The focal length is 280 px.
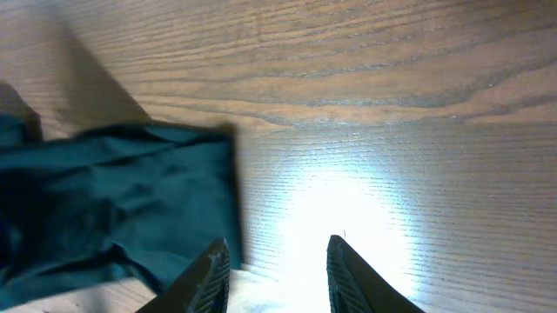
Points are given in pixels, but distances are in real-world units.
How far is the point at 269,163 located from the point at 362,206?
0.099m

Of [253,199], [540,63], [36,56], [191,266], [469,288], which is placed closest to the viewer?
[191,266]

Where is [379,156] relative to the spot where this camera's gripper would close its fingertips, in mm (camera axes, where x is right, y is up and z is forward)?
(89, 33, 148)

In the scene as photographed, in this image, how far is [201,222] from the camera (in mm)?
343

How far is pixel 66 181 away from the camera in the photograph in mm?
399

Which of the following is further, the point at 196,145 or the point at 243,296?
the point at 243,296

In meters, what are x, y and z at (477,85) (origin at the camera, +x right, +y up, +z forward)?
(0.146, 0.050, 0.202)

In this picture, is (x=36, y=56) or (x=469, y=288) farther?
(x=36, y=56)

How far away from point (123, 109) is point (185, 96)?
110 mm

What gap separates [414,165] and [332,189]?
0.075m

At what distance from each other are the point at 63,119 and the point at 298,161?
38.9cm

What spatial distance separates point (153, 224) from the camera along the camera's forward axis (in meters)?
0.376

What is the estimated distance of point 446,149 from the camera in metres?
0.219

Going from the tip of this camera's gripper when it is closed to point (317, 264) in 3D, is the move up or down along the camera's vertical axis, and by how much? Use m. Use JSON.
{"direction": "down", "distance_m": 0.078}

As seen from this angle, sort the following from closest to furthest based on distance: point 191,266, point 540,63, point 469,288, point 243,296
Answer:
point 191,266, point 540,63, point 469,288, point 243,296

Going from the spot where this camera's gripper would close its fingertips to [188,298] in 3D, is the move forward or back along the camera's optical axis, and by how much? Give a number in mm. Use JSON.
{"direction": "back", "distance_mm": 37}

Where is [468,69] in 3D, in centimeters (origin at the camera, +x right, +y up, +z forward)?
(14.0, 6.2, 20.3)

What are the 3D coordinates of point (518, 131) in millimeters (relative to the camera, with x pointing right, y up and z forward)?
(171, 17, 198)

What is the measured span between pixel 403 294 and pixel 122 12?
16.97 inches

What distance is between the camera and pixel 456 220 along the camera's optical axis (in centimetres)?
22.7

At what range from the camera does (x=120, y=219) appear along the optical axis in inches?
15.60

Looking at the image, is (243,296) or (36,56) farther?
(36,56)

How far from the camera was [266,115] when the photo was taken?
0.919 ft

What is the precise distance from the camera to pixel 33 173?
15.36 inches

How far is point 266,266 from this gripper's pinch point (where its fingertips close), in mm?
244

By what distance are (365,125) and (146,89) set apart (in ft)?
0.856

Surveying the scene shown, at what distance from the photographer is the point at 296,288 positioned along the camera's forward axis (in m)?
0.309
